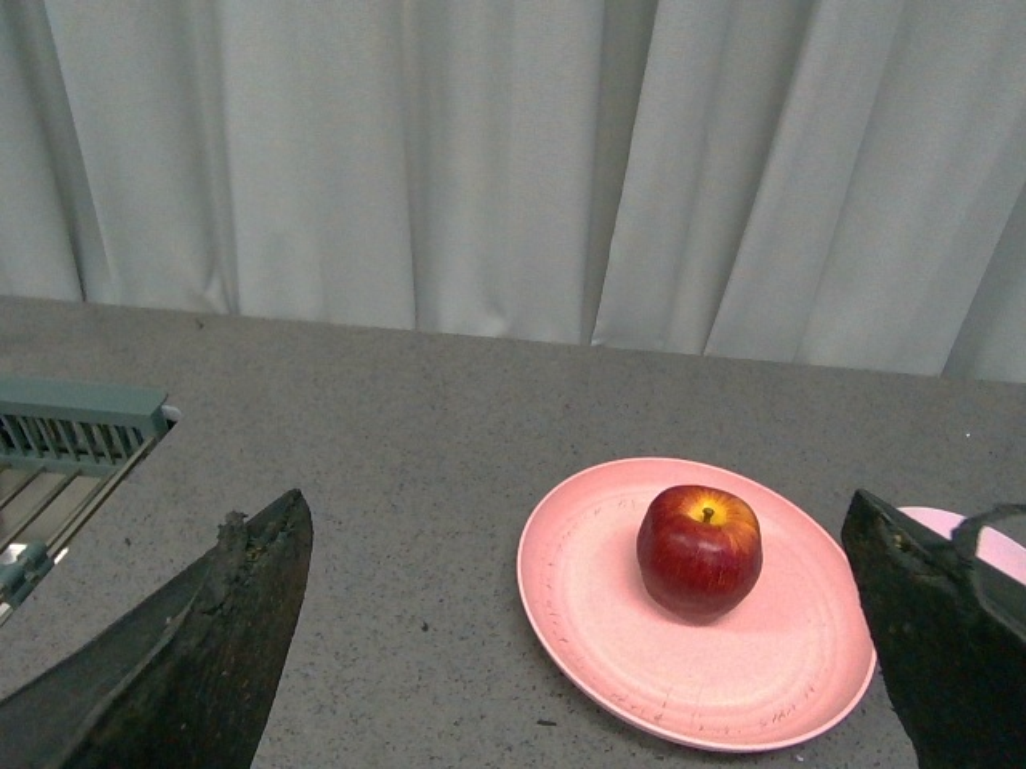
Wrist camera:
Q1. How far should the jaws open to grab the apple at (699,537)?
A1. Approx. 7.4 cm

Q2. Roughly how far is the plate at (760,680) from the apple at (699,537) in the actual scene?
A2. Approx. 9.5 cm

